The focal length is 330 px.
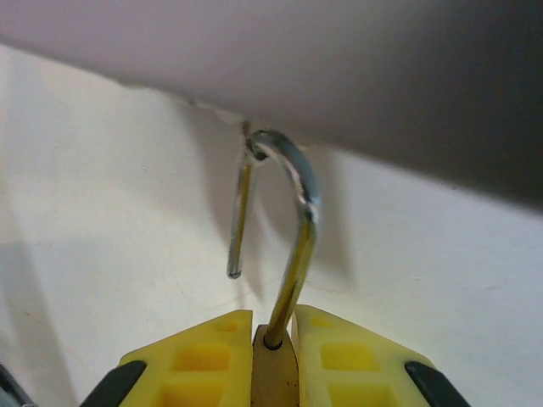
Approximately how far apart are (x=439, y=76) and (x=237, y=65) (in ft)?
0.205

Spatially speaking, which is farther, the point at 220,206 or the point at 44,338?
the point at 44,338

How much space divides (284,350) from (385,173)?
0.175 feet

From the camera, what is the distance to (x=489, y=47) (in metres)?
0.074

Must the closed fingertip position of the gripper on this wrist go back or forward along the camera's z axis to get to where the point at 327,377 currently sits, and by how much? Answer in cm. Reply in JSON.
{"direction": "back", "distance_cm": 3.5}

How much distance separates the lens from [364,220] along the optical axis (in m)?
0.093

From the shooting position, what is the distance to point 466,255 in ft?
0.261

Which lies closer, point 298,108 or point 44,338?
point 298,108

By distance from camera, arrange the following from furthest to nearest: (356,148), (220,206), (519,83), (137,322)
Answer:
1. (137,322)
2. (220,206)
3. (356,148)
4. (519,83)

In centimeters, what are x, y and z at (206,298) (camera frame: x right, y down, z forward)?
(-2.4, 3.7, 12.8)

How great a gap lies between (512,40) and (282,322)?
0.083 m

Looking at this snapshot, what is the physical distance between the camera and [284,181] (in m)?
0.107

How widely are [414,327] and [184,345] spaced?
0.192ft

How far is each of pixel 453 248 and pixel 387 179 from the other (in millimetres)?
24

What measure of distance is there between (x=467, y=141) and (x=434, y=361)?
56 mm

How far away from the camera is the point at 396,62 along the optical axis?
8.4 cm

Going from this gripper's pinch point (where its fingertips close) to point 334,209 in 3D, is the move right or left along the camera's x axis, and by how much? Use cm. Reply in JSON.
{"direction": "right", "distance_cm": 1.8}

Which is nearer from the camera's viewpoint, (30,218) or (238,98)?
(238,98)

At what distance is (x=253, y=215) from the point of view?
4.51 inches

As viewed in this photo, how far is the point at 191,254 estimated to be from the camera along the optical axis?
0.132 metres

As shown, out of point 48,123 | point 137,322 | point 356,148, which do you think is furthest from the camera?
point 48,123

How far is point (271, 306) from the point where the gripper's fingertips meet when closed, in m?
0.018

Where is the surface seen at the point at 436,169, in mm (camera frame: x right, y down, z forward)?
(41, -9, 82)

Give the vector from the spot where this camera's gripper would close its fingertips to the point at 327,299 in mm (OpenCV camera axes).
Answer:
(16, -5, 6)

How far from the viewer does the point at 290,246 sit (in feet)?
0.350

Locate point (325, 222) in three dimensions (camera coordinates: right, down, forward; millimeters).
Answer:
(17, 6, 100)

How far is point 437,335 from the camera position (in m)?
0.084
